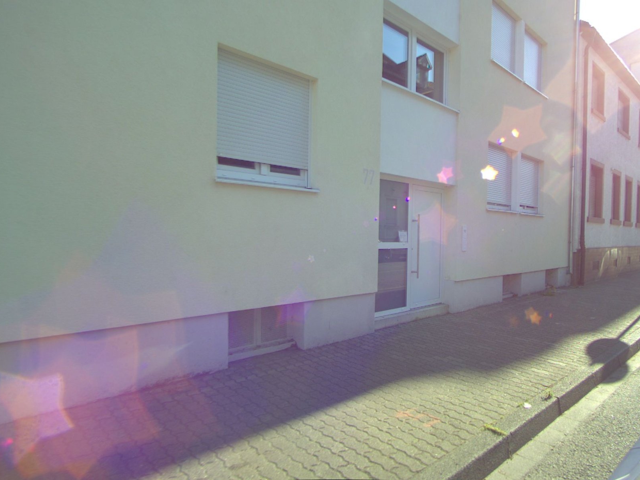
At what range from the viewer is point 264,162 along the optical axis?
4352mm

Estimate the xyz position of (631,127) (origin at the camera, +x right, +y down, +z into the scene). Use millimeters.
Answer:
(11669, -4047, 14309)

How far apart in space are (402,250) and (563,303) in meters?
4.10

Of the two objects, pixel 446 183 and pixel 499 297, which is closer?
pixel 446 183

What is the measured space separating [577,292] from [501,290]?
263 centimetres

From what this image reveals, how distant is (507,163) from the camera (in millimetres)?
8226

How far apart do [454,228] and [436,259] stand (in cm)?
63

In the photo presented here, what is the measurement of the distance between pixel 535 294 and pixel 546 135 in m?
3.67

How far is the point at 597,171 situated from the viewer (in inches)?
478

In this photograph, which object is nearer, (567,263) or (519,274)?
(519,274)

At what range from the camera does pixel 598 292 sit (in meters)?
9.18

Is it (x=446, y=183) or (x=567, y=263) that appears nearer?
(x=446, y=183)

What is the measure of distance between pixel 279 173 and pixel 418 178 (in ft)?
9.03

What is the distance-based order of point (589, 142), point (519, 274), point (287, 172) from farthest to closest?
point (589, 142) > point (519, 274) > point (287, 172)

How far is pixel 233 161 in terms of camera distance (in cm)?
433

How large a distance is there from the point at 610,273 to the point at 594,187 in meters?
2.89

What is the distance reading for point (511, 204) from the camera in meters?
8.47

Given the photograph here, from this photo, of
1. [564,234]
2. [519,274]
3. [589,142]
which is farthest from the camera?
[589,142]

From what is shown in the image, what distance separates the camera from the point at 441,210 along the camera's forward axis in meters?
6.90

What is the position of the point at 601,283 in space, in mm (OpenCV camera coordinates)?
(7946, 1175, 10845)

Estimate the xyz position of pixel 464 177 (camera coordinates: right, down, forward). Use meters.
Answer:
(2.57, -1.08, 6.92)

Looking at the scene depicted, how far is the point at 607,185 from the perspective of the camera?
12.3 m

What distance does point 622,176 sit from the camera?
44.9 feet
